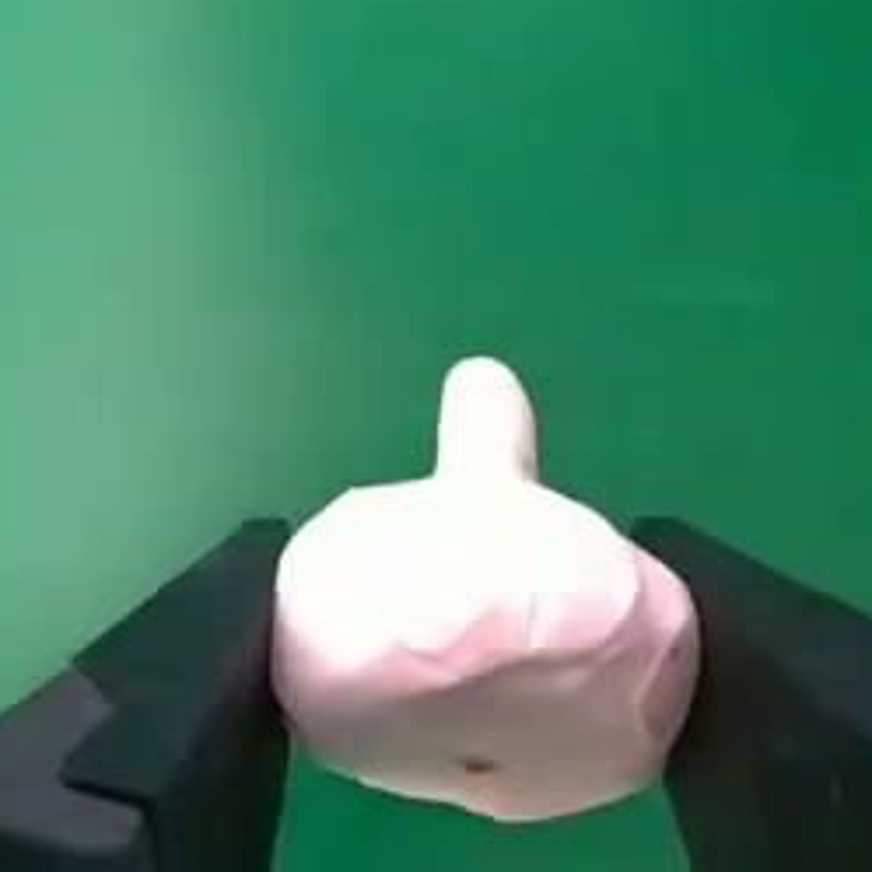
Tell me the width of the small white garlic-like bulb in the real world.
(1) 13 mm (2) 21 mm (3) 34 mm (4) 55 mm
Answer:
3
i need the depth for the small white garlic-like bulb
(1) 46 mm (2) 26 mm (3) 82 mm (4) 145 mm
Answer:
3
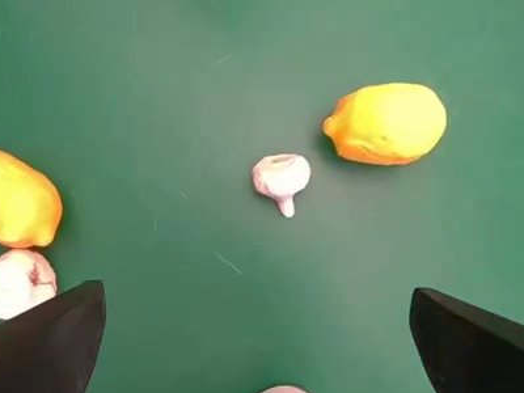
Tell me the width of the lemon in the real world.
(1) 29 mm (2) 109 mm (3) 70 mm (4) 45 mm
Answer:
4
i need the depth for the lemon
(1) 116 mm (2) 57 mm (3) 28 mm (4) 238 mm
Answer:
4
